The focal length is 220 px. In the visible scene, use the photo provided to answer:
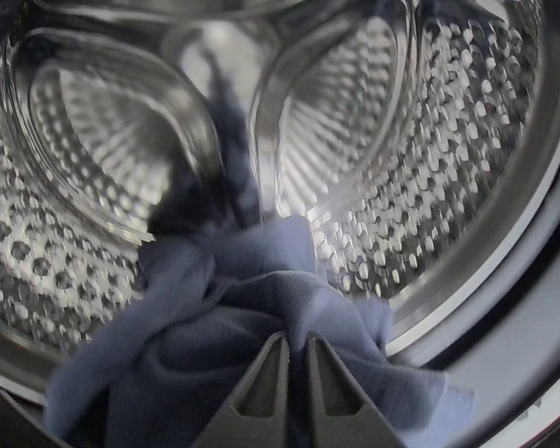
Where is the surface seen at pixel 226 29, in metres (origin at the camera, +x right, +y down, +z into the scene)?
(-0.049, -0.167, 0.145)

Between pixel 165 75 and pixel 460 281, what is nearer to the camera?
pixel 460 281

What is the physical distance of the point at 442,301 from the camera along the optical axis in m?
0.107

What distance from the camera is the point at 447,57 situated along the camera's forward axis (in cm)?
16.0

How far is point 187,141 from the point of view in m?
0.208

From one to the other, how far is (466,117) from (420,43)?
0.114m

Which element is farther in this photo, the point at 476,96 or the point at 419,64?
the point at 419,64

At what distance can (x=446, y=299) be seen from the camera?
0.106m

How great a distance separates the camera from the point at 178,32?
0.457 feet

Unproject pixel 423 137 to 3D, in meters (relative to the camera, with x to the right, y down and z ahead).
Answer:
(0.167, -0.102, 0.213)

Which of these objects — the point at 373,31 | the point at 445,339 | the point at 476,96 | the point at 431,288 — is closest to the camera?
the point at 445,339

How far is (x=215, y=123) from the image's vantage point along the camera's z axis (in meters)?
0.199

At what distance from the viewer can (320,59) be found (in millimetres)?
193

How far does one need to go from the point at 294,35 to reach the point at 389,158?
190 millimetres

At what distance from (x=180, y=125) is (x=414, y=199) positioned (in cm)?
26.4

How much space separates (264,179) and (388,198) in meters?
0.156

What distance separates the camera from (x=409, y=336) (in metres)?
0.107

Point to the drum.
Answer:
[125, 114]
